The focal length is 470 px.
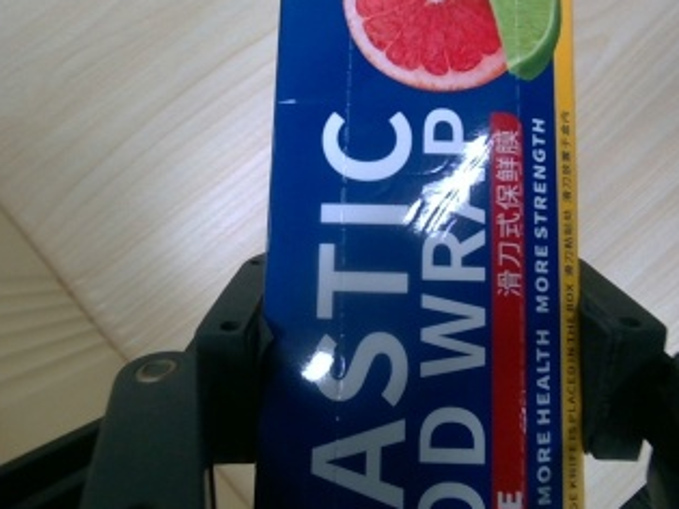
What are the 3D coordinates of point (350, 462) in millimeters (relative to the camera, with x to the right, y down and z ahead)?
(2, 34, 76)

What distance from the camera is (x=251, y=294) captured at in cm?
8.5

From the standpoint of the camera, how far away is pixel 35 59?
0.26 meters

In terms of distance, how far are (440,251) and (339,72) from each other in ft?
0.12

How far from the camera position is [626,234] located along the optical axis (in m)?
0.29

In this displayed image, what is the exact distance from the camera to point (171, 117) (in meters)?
0.27

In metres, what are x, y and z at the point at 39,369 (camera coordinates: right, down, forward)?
(-0.122, 0.047, 0.195)

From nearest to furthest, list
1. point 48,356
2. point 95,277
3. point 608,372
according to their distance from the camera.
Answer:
point 608,372, point 48,356, point 95,277

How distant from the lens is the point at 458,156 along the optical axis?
80mm

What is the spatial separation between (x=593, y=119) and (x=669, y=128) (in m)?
0.05

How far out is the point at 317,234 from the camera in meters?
0.08

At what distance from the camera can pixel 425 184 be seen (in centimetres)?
8.0

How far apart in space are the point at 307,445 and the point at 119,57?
0.865ft

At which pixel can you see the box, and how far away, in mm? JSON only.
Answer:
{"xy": [414, 262], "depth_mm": 79}

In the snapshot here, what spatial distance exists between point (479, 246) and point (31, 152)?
0.27 metres

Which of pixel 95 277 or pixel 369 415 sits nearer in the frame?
pixel 369 415

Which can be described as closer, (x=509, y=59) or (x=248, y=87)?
(x=509, y=59)

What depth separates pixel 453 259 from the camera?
0.258ft
